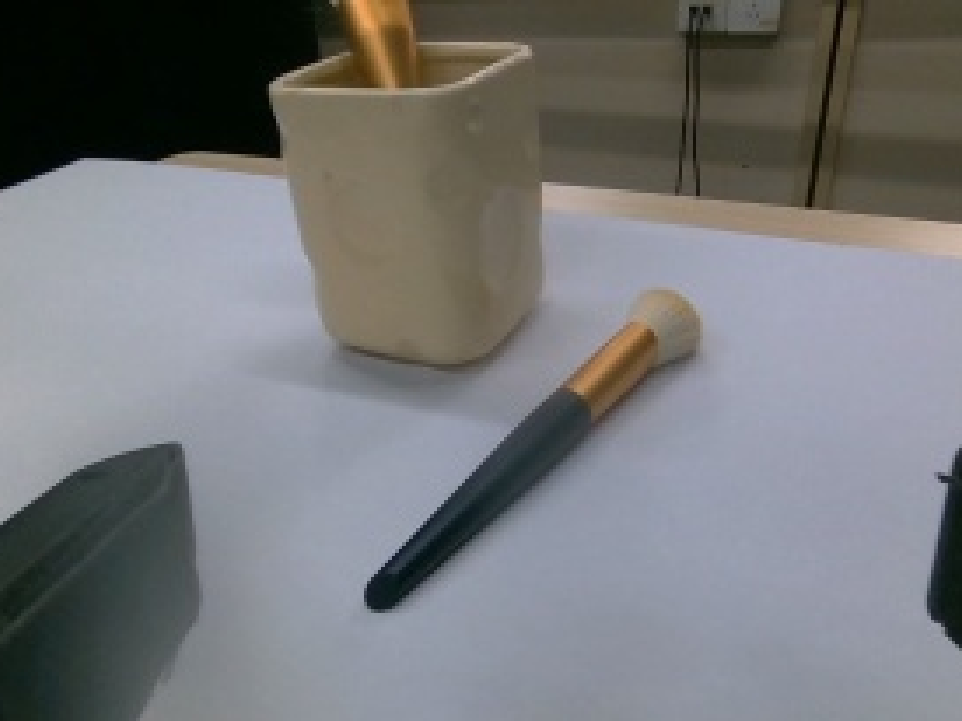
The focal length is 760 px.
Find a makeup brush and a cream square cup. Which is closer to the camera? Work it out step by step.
Makeup brush: pixel (655, 341), depth: about 28.4 cm
Cream square cup: pixel (414, 159), depth: about 25.3 cm
Depths: 25.3 < 28.4
Answer: cream square cup
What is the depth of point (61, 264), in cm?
44.3
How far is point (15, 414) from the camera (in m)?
0.311
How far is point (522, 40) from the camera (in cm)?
150.3
